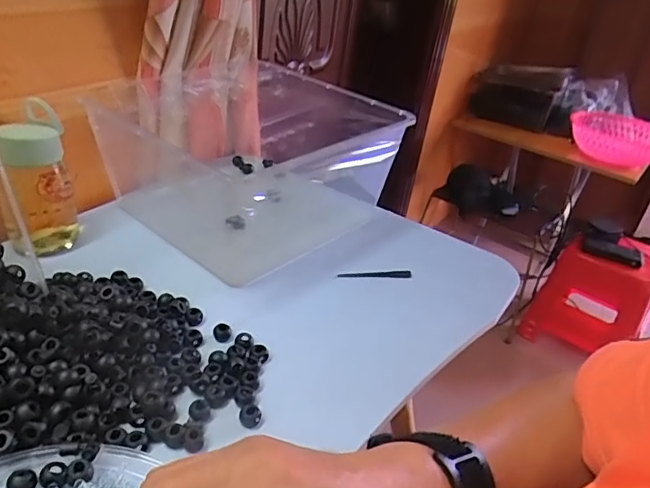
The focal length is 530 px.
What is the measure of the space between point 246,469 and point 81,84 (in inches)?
22.79

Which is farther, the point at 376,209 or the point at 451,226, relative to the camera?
the point at 451,226

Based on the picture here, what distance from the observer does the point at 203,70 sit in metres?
0.771

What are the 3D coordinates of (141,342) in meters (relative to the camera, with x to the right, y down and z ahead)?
(-0.161, 0.087, 0.462)

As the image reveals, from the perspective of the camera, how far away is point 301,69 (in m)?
1.393

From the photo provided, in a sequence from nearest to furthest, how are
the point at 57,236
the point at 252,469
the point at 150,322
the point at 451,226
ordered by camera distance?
the point at 252,469, the point at 150,322, the point at 57,236, the point at 451,226

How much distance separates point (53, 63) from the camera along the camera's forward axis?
602mm

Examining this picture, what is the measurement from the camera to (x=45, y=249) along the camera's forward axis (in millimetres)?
612

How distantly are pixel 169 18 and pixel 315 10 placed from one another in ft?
3.188

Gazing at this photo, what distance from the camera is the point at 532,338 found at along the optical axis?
1613 mm

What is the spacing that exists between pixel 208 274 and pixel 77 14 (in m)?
0.340

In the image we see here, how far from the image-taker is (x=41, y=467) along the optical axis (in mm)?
359

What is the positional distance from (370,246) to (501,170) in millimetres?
1336

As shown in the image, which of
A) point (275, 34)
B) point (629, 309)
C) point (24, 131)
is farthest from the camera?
point (629, 309)

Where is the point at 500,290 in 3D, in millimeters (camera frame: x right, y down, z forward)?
(207, 54, 634)

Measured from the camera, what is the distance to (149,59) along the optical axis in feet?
2.294

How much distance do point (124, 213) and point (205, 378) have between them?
0.325 m

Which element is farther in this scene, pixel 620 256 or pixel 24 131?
pixel 620 256

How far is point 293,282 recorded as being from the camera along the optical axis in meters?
0.601

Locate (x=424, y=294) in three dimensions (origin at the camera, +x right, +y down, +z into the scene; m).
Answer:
(0.115, 0.059, 0.620)

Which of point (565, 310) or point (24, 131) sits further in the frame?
point (565, 310)

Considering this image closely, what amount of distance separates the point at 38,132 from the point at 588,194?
1729mm

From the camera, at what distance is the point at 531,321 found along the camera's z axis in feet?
5.253
